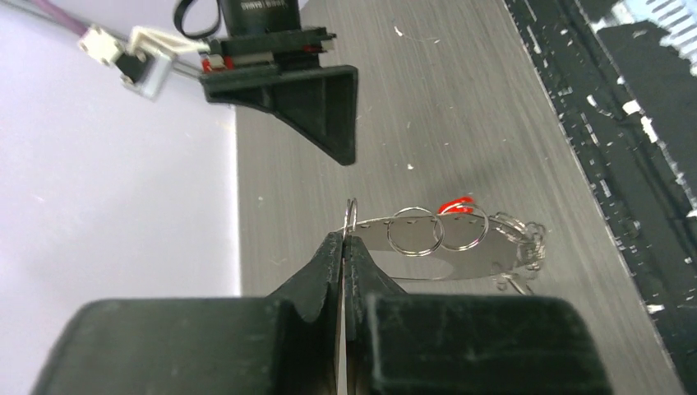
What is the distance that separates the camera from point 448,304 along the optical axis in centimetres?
3.4

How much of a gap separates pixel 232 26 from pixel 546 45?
1.114ft

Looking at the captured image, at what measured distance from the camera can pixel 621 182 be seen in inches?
12.62

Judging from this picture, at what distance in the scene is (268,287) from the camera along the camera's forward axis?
72.5 cm

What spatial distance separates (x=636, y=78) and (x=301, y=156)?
53.6cm

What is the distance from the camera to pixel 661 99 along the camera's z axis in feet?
1.010

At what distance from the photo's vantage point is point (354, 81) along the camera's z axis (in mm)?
245

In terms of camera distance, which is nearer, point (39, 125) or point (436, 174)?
point (436, 174)

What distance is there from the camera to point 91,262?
0.667m

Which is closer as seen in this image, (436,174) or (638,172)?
(638,172)

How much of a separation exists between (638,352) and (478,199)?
0.201 metres

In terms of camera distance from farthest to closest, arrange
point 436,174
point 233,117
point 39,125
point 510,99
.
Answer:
point 233,117 → point 39,125 → point 436,174 → point 510,99

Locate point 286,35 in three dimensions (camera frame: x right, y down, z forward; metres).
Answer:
(-0.042, -0.111, 0.241)

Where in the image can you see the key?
[454,206]

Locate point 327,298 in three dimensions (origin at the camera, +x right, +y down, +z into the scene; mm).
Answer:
(-5, 23, 82)

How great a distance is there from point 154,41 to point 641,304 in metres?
0.431

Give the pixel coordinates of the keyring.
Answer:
(469,262)

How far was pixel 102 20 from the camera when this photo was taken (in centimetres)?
81.5

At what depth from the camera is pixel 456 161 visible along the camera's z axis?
45.1 centimetres
